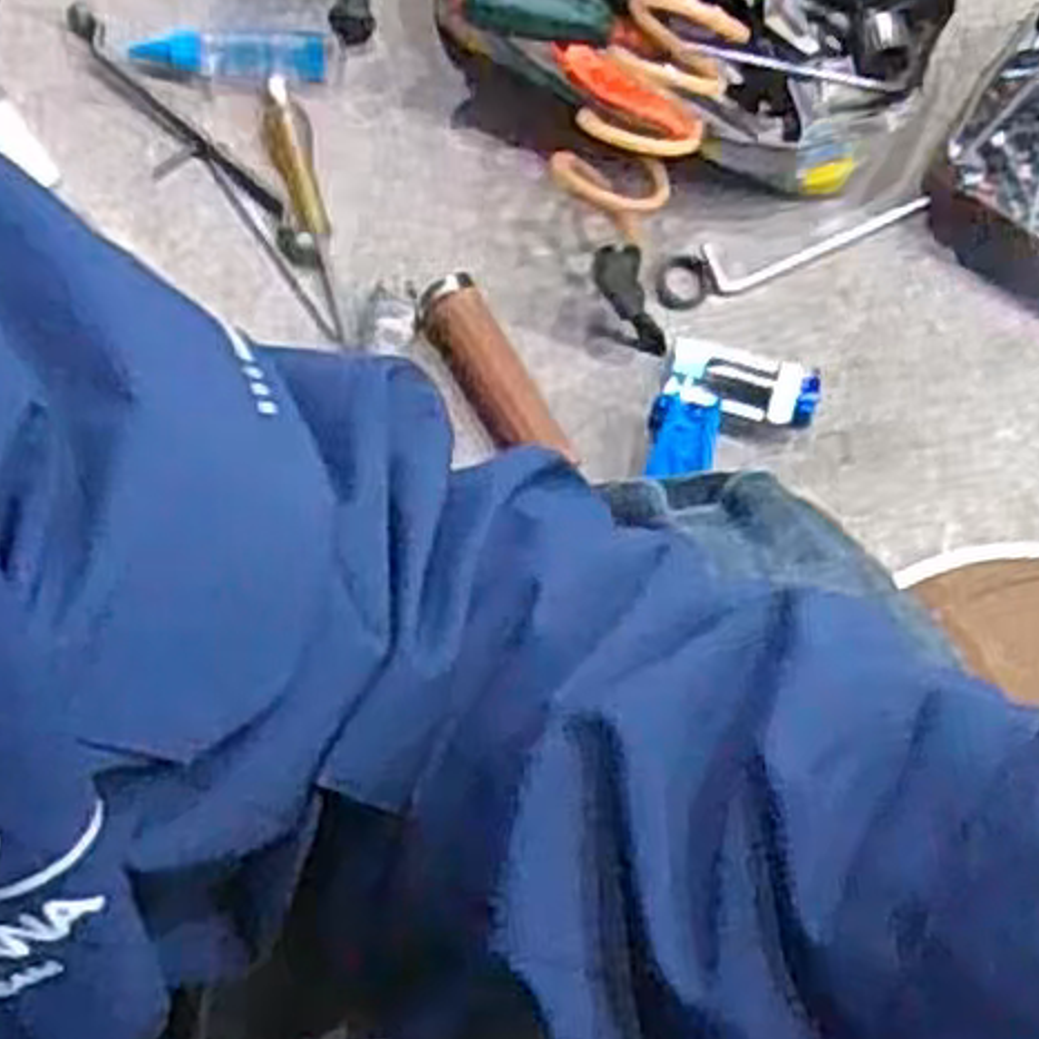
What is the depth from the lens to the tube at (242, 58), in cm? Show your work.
Edge pixels: (119, 51), (338, 55)
Physical span parallel to the image plane ≈ 14.1 cm
Span in the image = √((338 − 119)² + (55 − 51)²) = 219 px
Focal length ≈ 1530 px
Distance = focal length × physical span ÷ span in the image = 1530 × 14.1 ÷ 219 = 98.5 cm
